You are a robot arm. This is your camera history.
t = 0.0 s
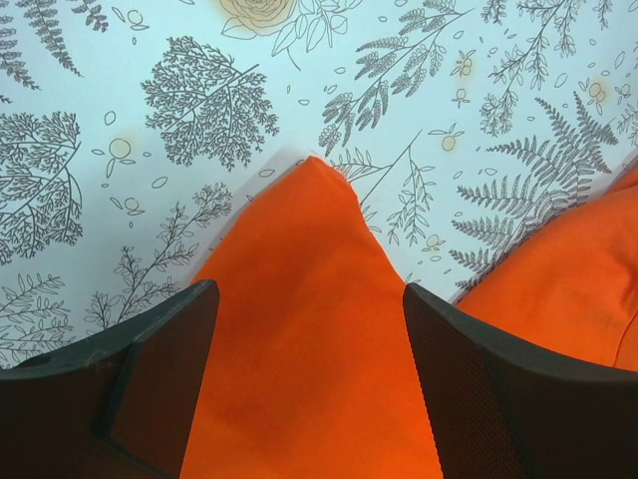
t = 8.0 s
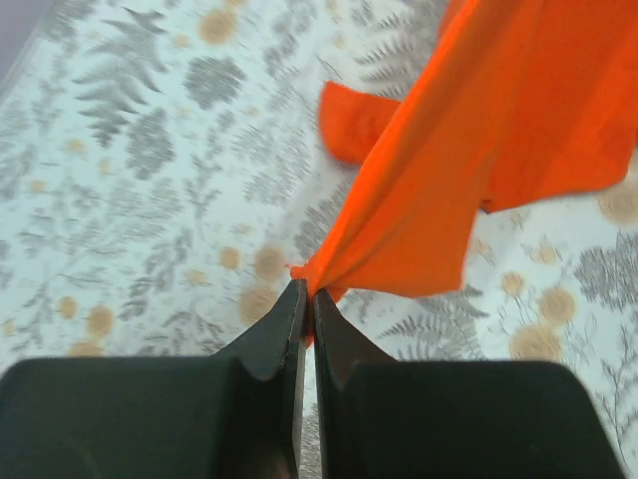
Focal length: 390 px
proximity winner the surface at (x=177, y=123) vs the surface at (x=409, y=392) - the surface at (x=409, y=392)
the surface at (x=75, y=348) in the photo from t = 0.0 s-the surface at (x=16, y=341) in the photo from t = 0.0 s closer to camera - the surface at (x=75, y=348) in the photo from t = 0.0 s
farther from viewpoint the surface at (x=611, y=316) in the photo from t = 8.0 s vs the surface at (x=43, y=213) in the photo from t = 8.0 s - the surface at (x=43, y=213) in the photo from t = 8.0 s
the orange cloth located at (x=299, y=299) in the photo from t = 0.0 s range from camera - 20 centimetres
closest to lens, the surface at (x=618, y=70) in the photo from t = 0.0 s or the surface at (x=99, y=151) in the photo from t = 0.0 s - the surface at (x=99, y=151) in the photo from t = 0.0 s
